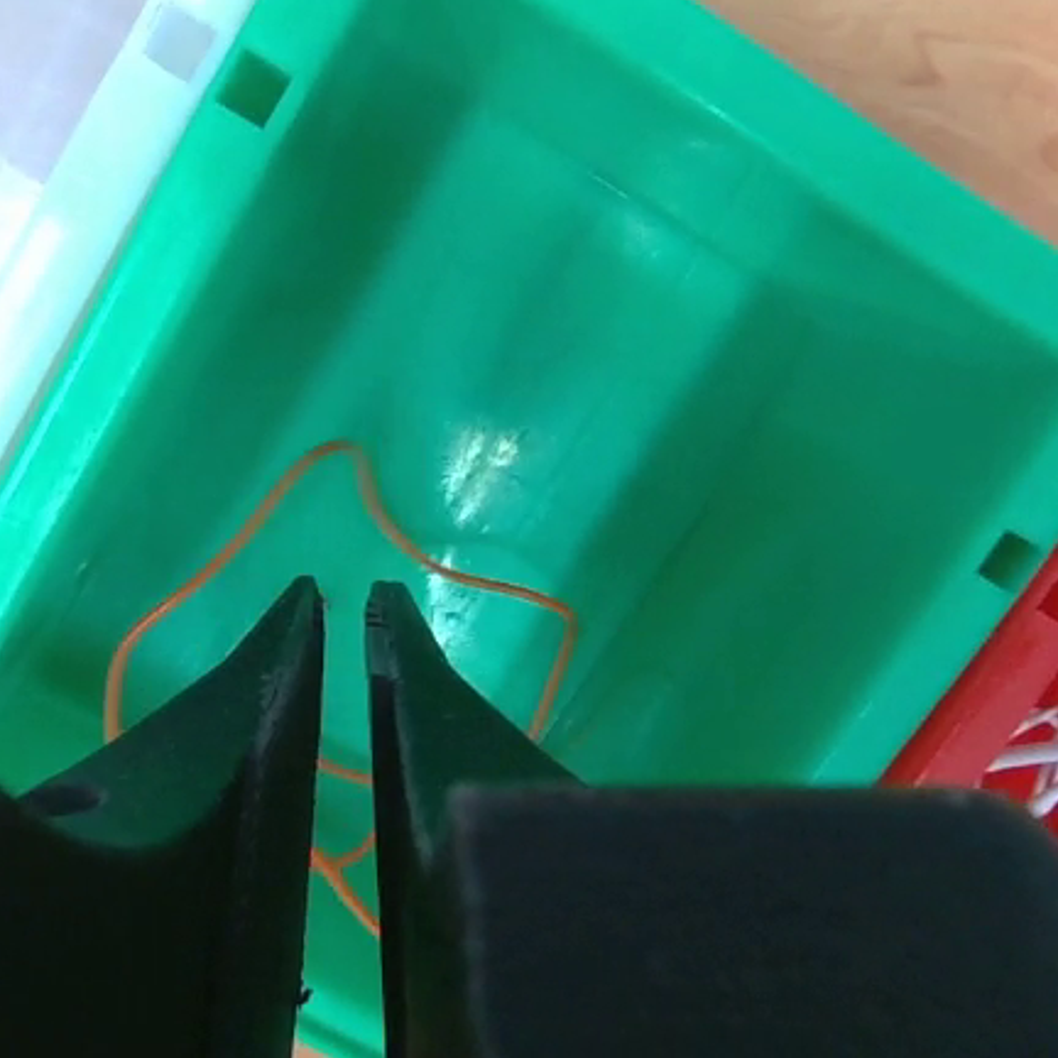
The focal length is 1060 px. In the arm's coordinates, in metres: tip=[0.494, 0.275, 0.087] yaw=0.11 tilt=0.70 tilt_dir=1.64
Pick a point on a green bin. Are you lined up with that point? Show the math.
Green bin: at (743, 400)
Where the gripper would land if lowered vertically: (352, 515)
Offset right in the image ≈ 0.076 m
Offset up in the image ≈ 0.023 m
Image right, in the arm's axes = (cos(yaw), sin(yaw)) = (cos(0.11), sin(0.11)) = (0.994, 0.110)
Image up, in the arm's axes = (-sin(yaw), cos(yaw)) = (-0.110, 0.994)
Move = offset right · image right + offset up · image up = 0.076 · (0.994, 0.110) + 0.023 · (-0.110, 0.994) = (0.073, 0.031) m
Target = tip + move = (0.494, 0.275) + (0.073, 0.031) = (0.567, 0.306) m
Distance to move = √(0.073² + 0.031²) = 0.079 m
Lined up (within 0.02 m)? 0.079 ≥ 0.02, so no
